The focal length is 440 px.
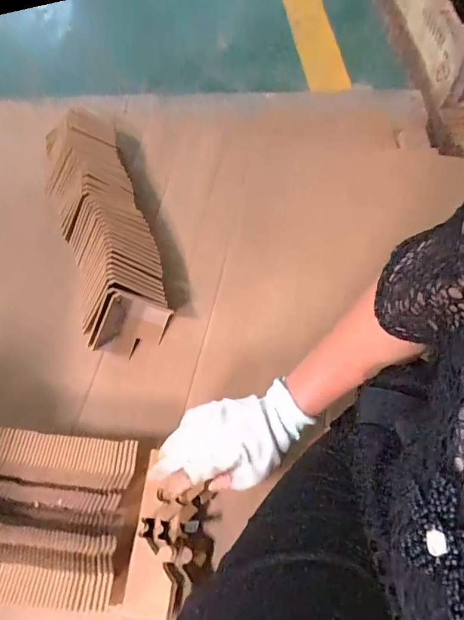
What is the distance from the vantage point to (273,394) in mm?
468

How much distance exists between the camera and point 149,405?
59.9 centimetres

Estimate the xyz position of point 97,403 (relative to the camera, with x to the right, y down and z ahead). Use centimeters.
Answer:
(-17.8, 12.3, 57.8)

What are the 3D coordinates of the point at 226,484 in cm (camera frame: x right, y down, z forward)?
(-0.5, 18.0, 45.3)

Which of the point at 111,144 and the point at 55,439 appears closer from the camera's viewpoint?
the point at 55,439

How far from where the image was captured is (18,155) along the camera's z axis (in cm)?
94.8

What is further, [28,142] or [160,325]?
[28,142]

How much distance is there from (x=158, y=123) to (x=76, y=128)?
20.7 centimetres

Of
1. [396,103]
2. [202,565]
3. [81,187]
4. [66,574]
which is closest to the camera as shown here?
[66,574]

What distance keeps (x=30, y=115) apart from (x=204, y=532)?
84.5cm

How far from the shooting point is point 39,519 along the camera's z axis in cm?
49.1

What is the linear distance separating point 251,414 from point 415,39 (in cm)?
126.2

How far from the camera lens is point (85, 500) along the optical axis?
0.49 metres

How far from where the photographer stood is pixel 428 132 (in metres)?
0.88

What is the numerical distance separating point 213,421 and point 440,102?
2.703 ft

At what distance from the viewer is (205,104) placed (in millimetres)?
903

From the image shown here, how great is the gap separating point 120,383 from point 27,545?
8.30 inches

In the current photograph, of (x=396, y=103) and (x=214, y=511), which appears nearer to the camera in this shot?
(x=214, y=511)

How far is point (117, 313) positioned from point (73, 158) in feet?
0.88

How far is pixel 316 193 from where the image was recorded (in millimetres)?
908

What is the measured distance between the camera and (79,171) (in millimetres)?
677

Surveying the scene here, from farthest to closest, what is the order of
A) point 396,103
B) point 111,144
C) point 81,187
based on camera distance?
1. point 396,103
2. point 111,144
3. point 81,187

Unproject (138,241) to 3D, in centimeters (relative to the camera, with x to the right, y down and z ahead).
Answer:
(-13.5, -9.9, 63.1)
